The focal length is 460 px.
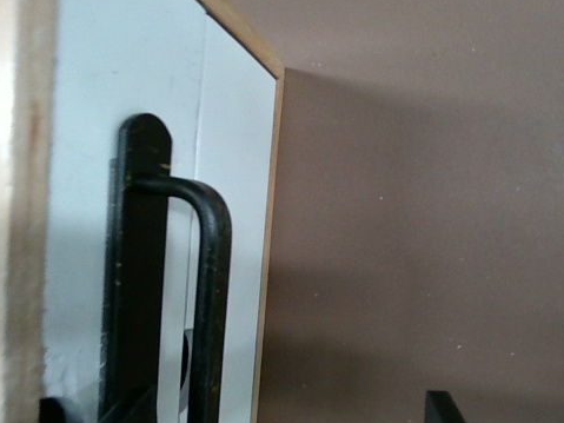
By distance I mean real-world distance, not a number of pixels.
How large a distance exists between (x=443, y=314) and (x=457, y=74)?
0.494 ft

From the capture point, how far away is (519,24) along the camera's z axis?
0.889 ft

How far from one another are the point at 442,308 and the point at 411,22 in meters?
0.182

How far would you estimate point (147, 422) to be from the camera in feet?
0.468

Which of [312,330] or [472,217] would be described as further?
[312,330]

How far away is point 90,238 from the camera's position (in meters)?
0.141

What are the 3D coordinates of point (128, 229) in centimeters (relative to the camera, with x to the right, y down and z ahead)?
(-4.9, 0.6, 15.2)

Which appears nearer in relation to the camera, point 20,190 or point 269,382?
point 20,190

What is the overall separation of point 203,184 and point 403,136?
175 millimetres

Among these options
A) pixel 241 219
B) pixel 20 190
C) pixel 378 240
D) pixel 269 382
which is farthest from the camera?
pixel 269 382

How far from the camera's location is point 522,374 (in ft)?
0.869

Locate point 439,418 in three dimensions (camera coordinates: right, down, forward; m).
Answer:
(0.045, 0.059, 0.123)

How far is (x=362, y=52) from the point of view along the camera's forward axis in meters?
0.299

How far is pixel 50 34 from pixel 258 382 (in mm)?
254

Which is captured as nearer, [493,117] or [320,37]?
[493,117]

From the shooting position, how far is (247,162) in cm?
26.6

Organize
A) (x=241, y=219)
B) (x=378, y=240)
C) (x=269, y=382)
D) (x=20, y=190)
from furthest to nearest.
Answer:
1. (x=269, y=382)
2. (x=378, y=240)
3. (x=241, y=219)
4. (x=20, y=190)

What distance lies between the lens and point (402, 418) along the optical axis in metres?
0.287

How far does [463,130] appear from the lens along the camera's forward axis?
0.280 m

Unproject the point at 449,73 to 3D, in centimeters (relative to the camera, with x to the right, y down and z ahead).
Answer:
(10.4, -8.6, 28.3)

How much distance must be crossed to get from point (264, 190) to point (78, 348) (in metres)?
0.175

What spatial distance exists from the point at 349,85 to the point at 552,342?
8.12 inches

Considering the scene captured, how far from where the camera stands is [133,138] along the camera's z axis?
154 mm
